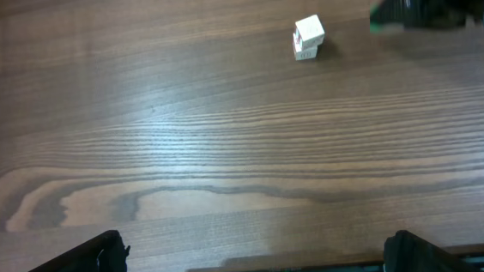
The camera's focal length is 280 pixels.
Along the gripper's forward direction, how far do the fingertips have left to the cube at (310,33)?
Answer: around 31.8 centimetres
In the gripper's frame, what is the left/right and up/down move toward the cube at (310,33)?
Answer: right by 6.5 centimetres and up by 4.6 centimetres
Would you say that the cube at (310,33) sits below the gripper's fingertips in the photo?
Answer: no
